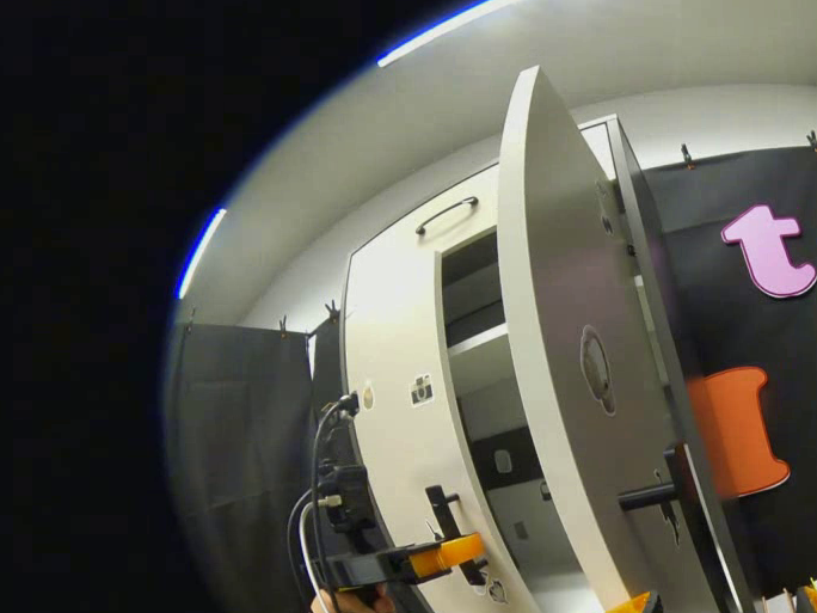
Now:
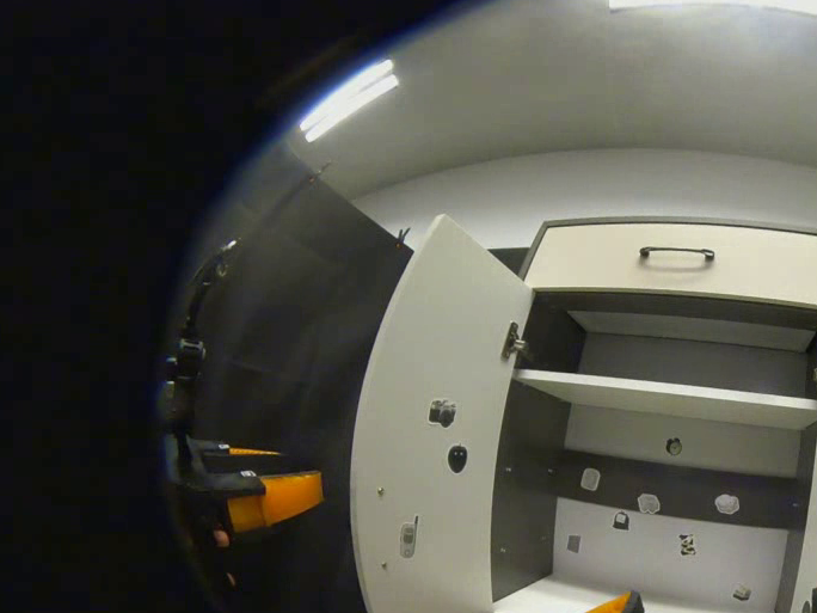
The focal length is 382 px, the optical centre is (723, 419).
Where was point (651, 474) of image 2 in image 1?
hidden
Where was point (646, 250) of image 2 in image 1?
[421, 227]
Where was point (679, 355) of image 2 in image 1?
hidden
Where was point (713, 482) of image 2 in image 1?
hidden
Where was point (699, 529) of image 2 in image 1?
hidden
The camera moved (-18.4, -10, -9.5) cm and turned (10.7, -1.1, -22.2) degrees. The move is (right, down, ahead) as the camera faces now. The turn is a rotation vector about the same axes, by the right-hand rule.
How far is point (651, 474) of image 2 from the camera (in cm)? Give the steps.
In image 1: hidden, so can't triangulate
Depth by eye ≈ 80.2 cm
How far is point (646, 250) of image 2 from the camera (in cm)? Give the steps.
In image 1: (421, 227)
Lens distortion: too large to triangulate
Depth by eye ≈ 54.2 cm
